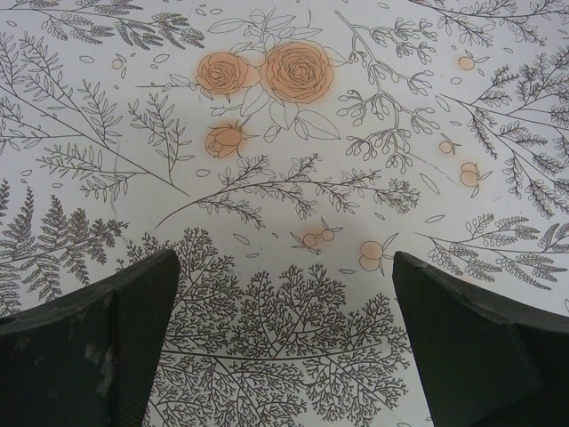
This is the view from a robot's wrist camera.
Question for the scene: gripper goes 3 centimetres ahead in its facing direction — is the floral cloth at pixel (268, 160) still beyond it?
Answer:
Yes
